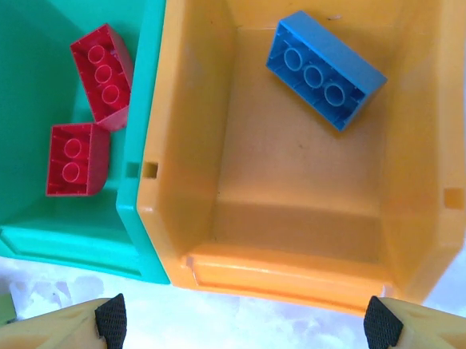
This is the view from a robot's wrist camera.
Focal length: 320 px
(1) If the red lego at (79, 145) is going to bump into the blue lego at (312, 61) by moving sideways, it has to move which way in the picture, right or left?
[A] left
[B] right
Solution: B
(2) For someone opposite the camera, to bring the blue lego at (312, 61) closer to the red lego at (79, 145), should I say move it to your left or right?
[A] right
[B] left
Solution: A
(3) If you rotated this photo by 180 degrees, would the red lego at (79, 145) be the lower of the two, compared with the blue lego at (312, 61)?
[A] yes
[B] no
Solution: B
